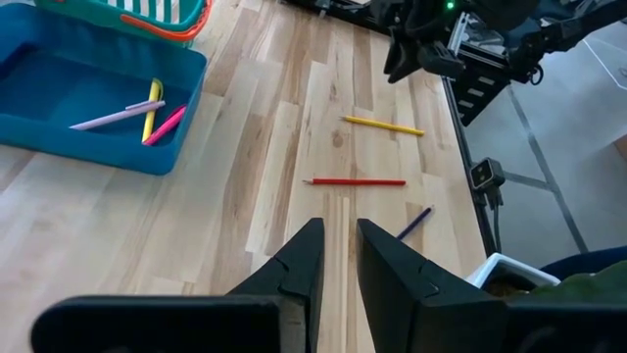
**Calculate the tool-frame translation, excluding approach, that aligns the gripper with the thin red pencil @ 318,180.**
left 0.7 cm, down 10.9 cm

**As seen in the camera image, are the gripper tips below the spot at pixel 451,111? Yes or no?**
yes

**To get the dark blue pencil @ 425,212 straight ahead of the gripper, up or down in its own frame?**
down

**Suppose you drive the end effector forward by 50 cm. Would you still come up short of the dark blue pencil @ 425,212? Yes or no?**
no

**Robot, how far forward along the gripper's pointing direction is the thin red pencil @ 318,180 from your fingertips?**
~34.8 cm

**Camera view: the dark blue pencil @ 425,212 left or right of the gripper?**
right

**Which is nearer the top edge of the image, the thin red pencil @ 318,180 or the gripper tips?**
the thin red pencil @ 318,180

